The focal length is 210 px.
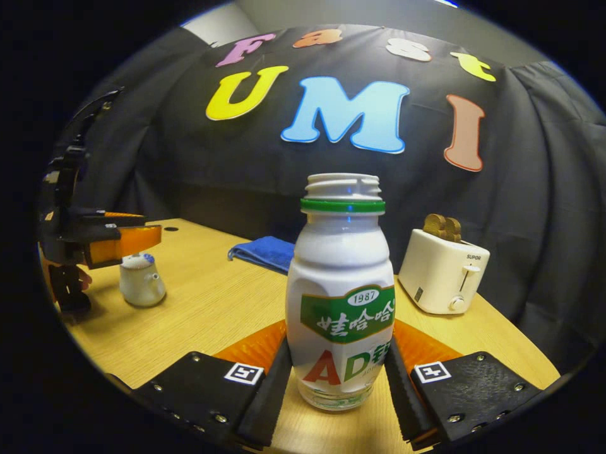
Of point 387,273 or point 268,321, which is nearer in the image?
point 387,273

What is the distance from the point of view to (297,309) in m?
0.08

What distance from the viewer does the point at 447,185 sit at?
0.45 meters

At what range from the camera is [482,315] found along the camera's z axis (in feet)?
0.87

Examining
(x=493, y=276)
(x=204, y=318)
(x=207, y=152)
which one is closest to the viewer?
(x=204, y=318)

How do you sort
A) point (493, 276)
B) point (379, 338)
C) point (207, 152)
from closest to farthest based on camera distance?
point (379, 338) → point (493, 276) → point (207, 152)

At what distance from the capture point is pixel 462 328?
0.23 meters

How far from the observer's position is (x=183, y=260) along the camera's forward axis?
0.41 metres

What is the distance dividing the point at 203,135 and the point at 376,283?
0.81 metres

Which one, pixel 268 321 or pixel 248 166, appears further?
pixel 248 166

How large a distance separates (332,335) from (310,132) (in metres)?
0.57

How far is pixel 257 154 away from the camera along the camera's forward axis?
0.57 metres

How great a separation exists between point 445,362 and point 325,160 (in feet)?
1.78

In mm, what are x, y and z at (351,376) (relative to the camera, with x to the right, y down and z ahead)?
(22, 92, 77)

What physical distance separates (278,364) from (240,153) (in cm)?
64.7

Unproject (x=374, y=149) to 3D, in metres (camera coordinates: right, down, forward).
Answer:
(0.182, -0.239, 0.478)

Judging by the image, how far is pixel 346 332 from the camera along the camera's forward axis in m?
0.07

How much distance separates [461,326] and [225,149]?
0.84 metres

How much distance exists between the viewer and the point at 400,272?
46.8 centimetres

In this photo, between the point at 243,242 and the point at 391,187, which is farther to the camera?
the point at 243,242

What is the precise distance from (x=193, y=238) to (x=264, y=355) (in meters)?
0.57

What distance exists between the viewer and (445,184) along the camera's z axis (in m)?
0.45

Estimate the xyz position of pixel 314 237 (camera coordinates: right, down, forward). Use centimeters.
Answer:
(0.5, 0.5, 8.3)
